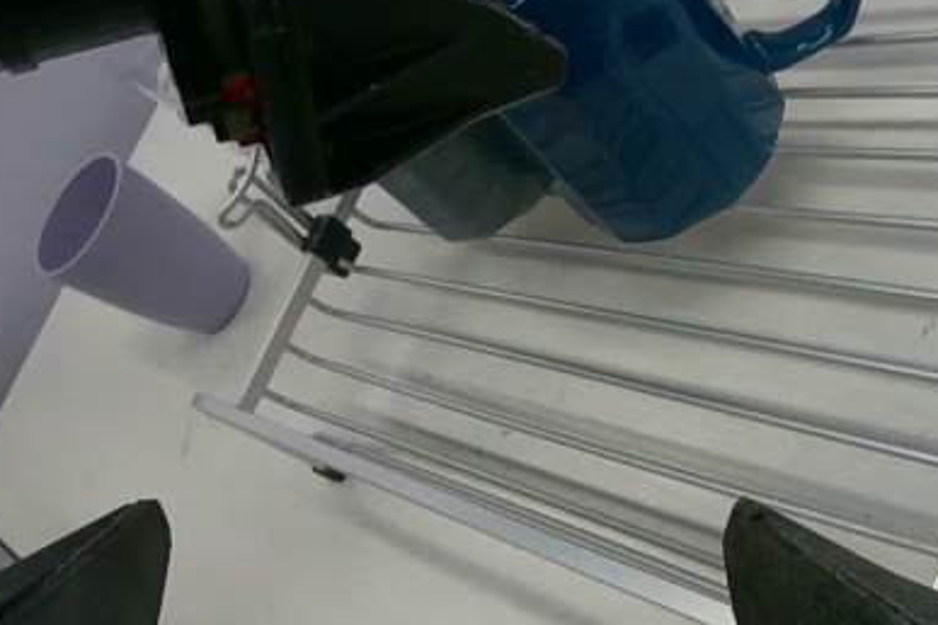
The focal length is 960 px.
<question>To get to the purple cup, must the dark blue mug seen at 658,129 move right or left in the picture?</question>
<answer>Left.</answer>
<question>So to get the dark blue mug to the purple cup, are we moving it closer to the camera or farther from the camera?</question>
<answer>Farther.</answer>
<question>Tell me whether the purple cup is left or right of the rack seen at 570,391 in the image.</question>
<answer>Left.</answer>
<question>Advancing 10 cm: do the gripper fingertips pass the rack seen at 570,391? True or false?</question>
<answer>False.</answer>
